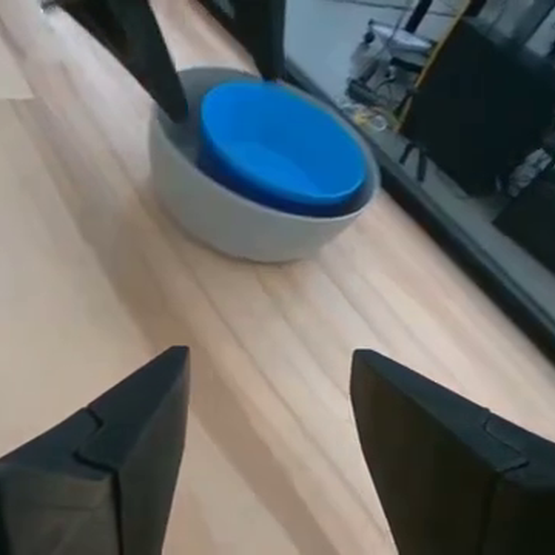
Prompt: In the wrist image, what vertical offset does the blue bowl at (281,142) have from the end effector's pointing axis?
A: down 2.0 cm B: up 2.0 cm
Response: B

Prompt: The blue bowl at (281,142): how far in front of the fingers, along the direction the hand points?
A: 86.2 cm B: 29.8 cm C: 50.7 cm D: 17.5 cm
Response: B

